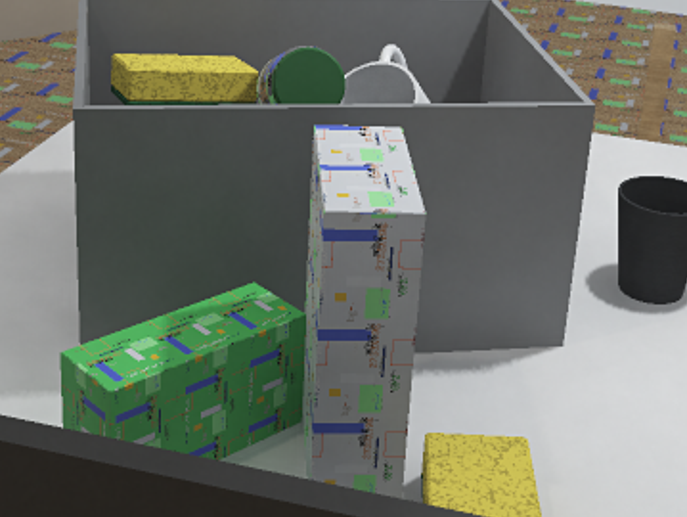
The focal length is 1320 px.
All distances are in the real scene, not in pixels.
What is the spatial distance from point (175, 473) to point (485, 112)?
1.515ft

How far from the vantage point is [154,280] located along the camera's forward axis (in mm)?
1038

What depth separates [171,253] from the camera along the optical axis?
1.030 meters

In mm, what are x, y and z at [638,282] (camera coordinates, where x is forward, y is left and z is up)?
(1200, -269, -22)

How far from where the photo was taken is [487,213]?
41.70 inches

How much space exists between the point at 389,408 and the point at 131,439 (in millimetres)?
173

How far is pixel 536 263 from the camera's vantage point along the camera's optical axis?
3.572ft

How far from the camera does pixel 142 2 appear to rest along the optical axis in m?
1.232

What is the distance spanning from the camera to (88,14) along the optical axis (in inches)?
48.39

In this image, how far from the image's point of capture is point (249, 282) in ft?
3.454

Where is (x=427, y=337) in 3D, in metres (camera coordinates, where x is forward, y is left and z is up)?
(1.104, -0.070, -0.066)

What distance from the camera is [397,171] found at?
878mm

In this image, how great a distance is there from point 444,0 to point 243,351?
492mm

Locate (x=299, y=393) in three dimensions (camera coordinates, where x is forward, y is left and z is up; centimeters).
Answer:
(99.9, 3.2, -10.0)

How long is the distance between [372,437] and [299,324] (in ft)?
0.376

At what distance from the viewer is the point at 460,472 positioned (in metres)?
0.906

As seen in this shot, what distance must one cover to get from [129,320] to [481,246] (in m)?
0.286
